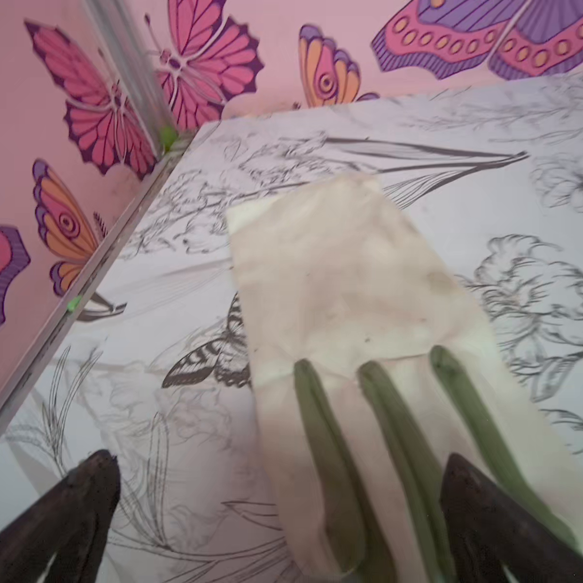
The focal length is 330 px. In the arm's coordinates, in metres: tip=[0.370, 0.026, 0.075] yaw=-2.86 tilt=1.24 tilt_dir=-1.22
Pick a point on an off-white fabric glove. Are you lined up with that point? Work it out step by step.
Off-white fabric glove: at (370, 334)
Going straight down, the gripper lands at: (304, 512)
Offset right in the image ≈ 0.040 m
Offset up in the image ≈ 0.072 m
Image right, in the arm's axes = (cos(yaw), sin(yaw)) = (cos(-2.86), sin(-2.86)) = (-0.961, -0.278)
Image up, in the arm's axes = (-sin(yaw), cos(yaw)) = (0.278, -0.961)
Move = offset right · image right + offset up · image up = 0.040 · (-0.961, -0.278) + 0.072 · (0.278, -0.961) = (-0.018, -0.080) m
Target = tip + move = (0.370, 0.026) + (-0.018, -0.080) = (0.352, -0.054) m
Length of the move = √((-0.018)² + (-0.080)²) = 0.082 m
Lined up (within 0.02 m)? 0.082 ≥ 0.02, so no
